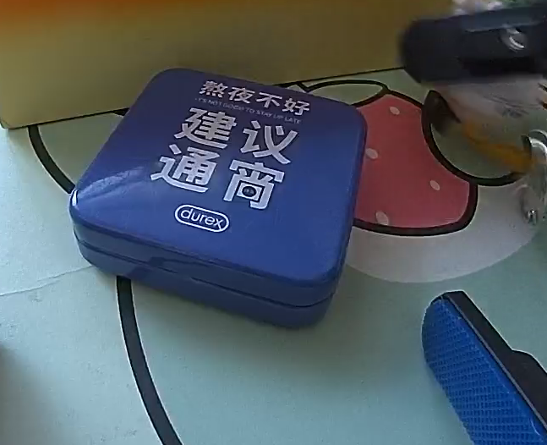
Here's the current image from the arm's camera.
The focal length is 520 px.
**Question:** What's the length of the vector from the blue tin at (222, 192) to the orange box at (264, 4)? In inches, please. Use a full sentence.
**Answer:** The direct distance between the blue tin at (222, 192) and the orange box at (264, 4) works out to 2.9 inches.

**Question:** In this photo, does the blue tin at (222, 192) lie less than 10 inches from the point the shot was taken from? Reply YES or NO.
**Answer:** YES

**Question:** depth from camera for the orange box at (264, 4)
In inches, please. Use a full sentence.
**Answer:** Seen from the camera, the orange box at (264, 4) lies at a depth of 6.2 inches.

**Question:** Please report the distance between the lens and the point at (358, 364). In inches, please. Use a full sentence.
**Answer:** The depth of the point at (358, 364) is 4.9 inches.

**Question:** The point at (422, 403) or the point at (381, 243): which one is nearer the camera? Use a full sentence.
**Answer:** Between the point at (422, 403) and the point at (381, 243), the lens is nearest to the point at (422, 403).

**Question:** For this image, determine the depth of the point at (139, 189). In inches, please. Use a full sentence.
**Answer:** In camera coordinates, the point at (139, 189) has a depth of 4.7 inches.

